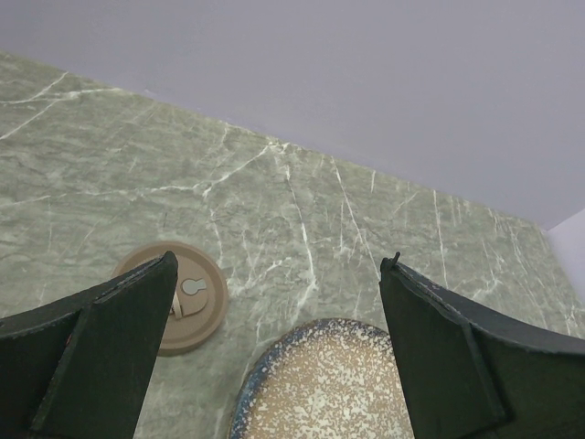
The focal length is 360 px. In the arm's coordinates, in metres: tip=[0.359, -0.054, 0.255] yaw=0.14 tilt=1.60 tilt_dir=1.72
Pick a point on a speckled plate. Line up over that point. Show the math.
Speckled plate: at (325, 381)
Spot straight below the gripper: (168, 403)
Offset right in the image ≈ 0.155 m
Offset up in the image ≈ 0.039 m
Image right, in the arm's axes = (cos(yaw), sin(yaw)) = (cos(0.14), sin(0.14)) = (0.990, 0.140)
Image up, in the arm's axes = (-sin(yaw), cos(yaw)) = (-0.140, 0.990)
Move = offset right * image right + offset up * image up = 0.155 * (0.990, 0.140) + 0.039 * (-0.140, 0.990) = (0.148, 0.060) m
Goal = tip + move = (0.359, -0.054) + (0.148, 0.060) = (0.507, 0.006) m
Length of the move = sqrt(0.148^2 + 0.060^2) = 0.160 m
Lined up already (within 0.02 m)? 0.160 >= 0.02, so no
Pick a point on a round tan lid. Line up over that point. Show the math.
Round tan lid: at (199, 302)
Spot straight below the gripper: (168, 403)
Offset right in the image ≈ 0.007 m
Offset up in the image ≈ 0.092 m
Image right, in the arm's axes = (cos(yaw), sin(yaw)) = (cos(0.14), sin(0.14)) = (0.990, 0.140)
Image up, in the arm's axes = (-sin(yaw), cos(yaw)) = (-0.140, 0.990)
Move = offset right * image right + offset up * image up = 0.007 * (0.990, 0.140) + 0.092 * (-0.140, 0.990) = (-0.006, 0.092) m
Goal = tip + move = (0.359, -0.054) + (-0.006, 0.092) = (0.353, 0.038) m
Length of the move = sqrt((-0.006)^2 + 0.092^2) = 0.092 m
Lined up already (within 0.02 m)? 0.092 >= 0.02, so no
